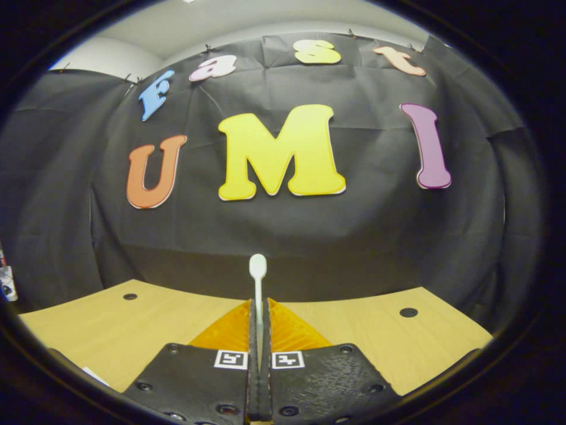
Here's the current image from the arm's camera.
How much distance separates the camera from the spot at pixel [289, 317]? About 108 mm
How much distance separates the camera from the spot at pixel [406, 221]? About 444 mm
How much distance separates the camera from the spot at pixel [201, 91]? About 559 mm
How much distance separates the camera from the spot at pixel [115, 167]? About 553 mm
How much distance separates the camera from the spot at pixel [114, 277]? About 532 mm
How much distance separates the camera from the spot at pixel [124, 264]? About 557 mm
